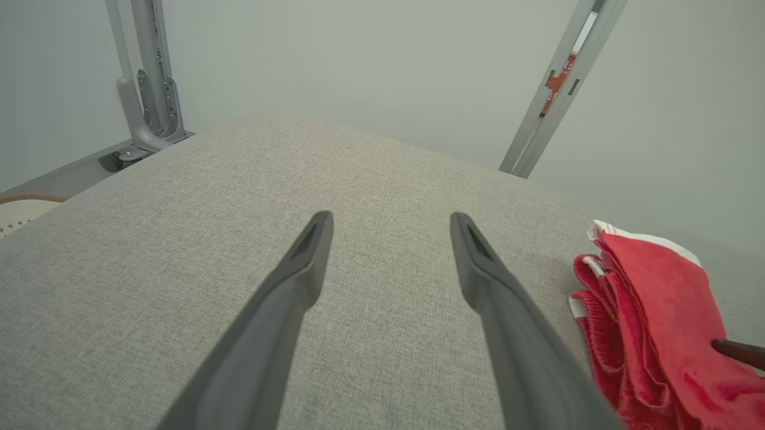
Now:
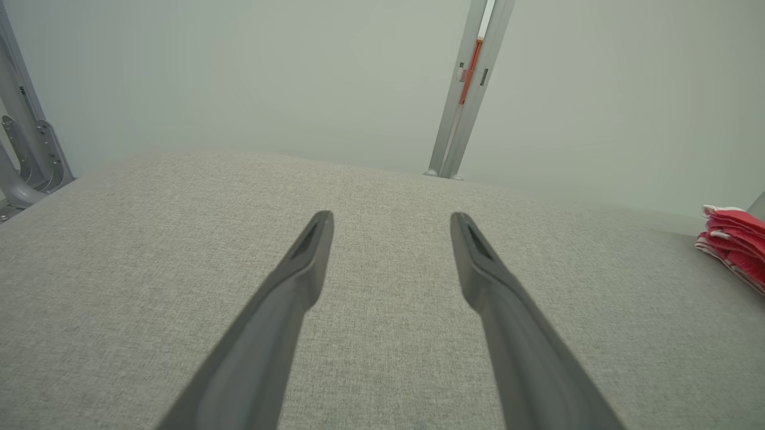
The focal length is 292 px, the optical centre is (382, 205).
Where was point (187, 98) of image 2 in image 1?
[292, 74]
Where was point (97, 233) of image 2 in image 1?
[245, 167]
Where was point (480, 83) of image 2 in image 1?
[569, 93]
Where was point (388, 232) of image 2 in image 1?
[473, 208]
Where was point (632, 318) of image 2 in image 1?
hidden
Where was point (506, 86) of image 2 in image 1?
[595, 98]
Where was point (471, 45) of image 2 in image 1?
[565, 56]
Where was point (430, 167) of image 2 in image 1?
[503, 163]
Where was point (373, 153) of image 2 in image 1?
[447, 147]
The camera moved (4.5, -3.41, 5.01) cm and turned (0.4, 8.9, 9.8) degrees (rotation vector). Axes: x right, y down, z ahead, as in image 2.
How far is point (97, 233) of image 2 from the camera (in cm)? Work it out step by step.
Match in image 1: (245, 167)
Lens distortion: too large to triangulate
Depth by eye: about 24.5 cm
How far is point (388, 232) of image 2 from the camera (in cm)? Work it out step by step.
Match in image 1: (473, 208)
Lens distortion: small
Corrected for the turn = (473, 208) rotated by (-0.4, -8.9, -9.8) degrees = (425, 199)
Disparity in x = 425 - 388 = 37 px
Pixels from centre = 425 - 382 = 43 px
Depth = (focal length * move right - pixels from centre * move ahead) / disparity = (292 * 4.5 - 43 * 5.01) / 37 = (1314 - 215.43) / 37 = 1098.57 / 37 = 29.7 cm
